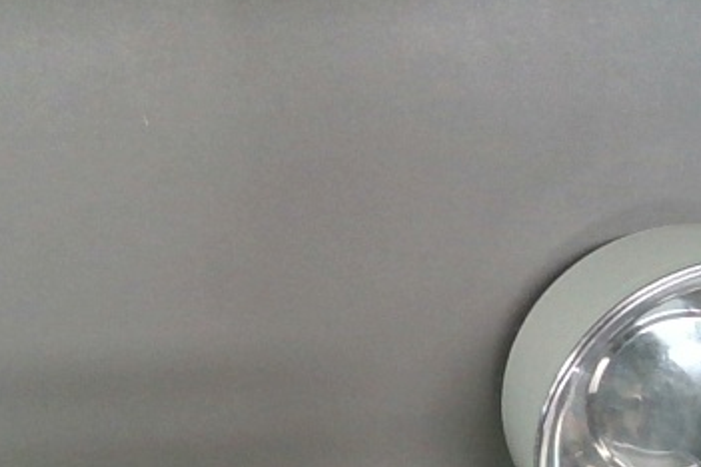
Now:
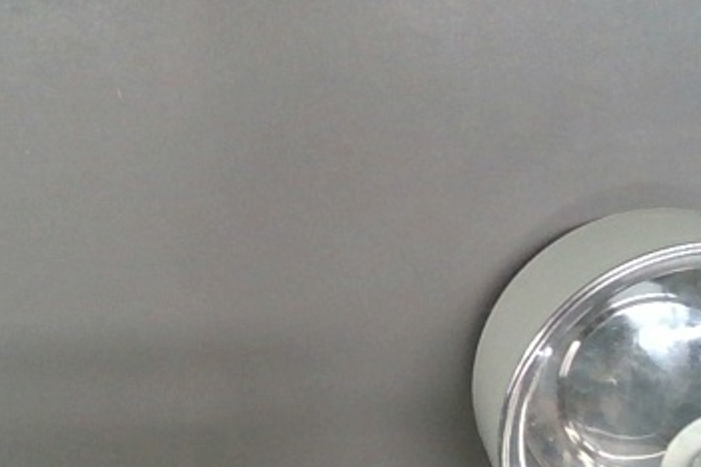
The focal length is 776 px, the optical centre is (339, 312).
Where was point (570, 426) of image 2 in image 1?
[599, 442]
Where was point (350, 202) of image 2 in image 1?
[376, 224]
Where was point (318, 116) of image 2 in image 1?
[343, 140]
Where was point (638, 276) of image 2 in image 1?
[668, 293]
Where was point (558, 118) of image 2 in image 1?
[580, 138]
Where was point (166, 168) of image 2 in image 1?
[193, 194]
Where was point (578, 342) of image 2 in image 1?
[607, 359]
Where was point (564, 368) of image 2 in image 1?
[593, 385]
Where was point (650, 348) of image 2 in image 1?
[685, 364]
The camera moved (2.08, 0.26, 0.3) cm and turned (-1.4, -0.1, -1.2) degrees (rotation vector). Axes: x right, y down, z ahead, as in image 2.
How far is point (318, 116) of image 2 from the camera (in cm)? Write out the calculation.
In image 1: (343, 140)
Lens distortion: small
Without the rotation = (343, 140) rotated by (1.4, 0.1, 1.2) degrees = (348, 120)
Parallax in x = 348 - 318 = 30 px
Pixels from centre = 348 - 339 = 9 px
Depth = (focal length · move right - pixels from centre · move ahead) / parallax = (776 · 2.08 - 9 · 0.3) / 30 = (1614.08 - 2.7) / 30 = 1611.38 / 30 = 53.7 cm
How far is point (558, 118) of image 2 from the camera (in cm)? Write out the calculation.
In image 1: (580, 138)
Lens distortion: small
Without the rotation = (580, 138) rotated by (1.4, 0.1, 1.2) degrees = (587, 123)
Parallax in x = 587 - 558 = 29 px
Pixels from centre = 587 - 339 = 248 px
Depth = (focal length · move right - pixels from centre · move ahead) / parallax = (776 · 2.08 - 248 · 0.3) / 29 = (1614.08 - 74.4) / 29 = 1539.68 / 29 = 53.1 cm
